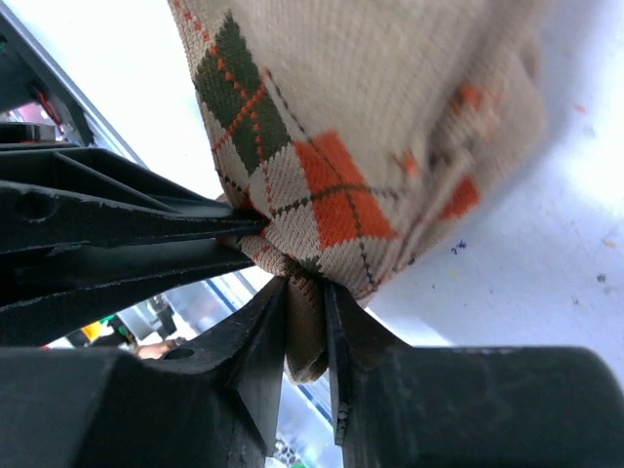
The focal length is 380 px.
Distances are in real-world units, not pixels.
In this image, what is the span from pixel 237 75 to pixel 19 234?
7.2cm

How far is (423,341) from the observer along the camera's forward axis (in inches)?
5.78

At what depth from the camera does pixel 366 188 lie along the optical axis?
9.8cm

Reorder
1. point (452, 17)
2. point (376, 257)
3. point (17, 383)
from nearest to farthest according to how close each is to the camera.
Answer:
point (17, 383) < point (452, 17) < point (376, 257)

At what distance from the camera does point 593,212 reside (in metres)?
0.073

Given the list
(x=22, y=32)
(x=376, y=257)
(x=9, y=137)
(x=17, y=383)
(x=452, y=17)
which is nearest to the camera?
(x=17, y=383)

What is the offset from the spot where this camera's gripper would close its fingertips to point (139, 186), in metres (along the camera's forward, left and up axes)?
(0.007, 0.068, 0.037)

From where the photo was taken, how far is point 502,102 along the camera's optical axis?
6.9 centimetres

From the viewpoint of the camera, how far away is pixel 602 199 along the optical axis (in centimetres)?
7.0

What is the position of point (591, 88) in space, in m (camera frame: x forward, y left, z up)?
(0.062, -0.044, 0.023)

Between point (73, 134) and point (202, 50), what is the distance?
334mm

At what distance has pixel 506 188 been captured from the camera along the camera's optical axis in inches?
3.30

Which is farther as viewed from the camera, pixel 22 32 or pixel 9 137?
pixel 22 32

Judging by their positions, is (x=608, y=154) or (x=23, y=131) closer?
(x=608, y=154)

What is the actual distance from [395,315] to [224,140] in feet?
0.300

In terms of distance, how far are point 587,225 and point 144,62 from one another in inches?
7.79

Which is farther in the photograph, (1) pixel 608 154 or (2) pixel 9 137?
(2) pixel 9 137

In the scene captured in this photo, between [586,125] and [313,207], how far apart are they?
0.226 ft

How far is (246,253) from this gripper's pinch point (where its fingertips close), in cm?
2.5

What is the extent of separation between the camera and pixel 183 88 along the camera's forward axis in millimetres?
172

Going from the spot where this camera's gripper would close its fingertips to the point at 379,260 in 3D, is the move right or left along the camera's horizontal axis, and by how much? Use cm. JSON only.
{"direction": "right", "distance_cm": 2.2}

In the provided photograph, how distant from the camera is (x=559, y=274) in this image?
0.283ft

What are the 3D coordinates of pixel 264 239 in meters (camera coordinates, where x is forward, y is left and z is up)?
(0.143, 0.021, -0.003)

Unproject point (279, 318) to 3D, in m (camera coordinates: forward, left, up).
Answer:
(0.119, 0.013, -0.027)

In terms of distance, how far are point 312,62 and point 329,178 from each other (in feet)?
0.102

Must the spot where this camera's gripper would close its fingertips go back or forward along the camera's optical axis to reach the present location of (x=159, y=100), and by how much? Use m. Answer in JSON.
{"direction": "forward", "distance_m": 0.054}

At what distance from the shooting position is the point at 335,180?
0.104m
